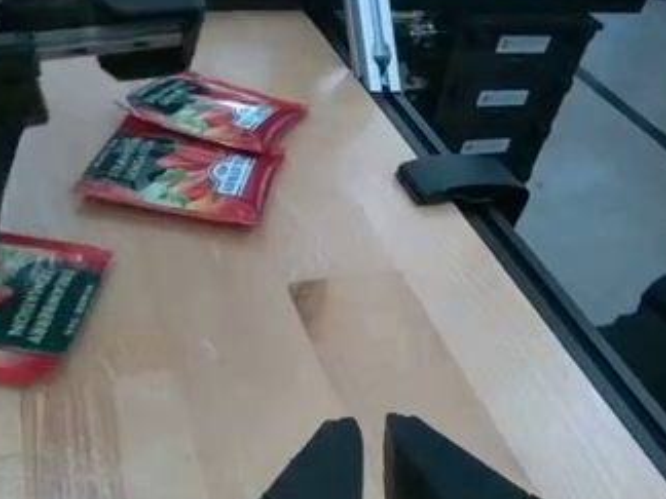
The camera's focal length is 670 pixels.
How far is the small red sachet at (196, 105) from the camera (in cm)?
32.6
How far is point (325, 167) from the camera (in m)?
0.305
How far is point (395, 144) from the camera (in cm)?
32.7
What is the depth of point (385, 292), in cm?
25.0
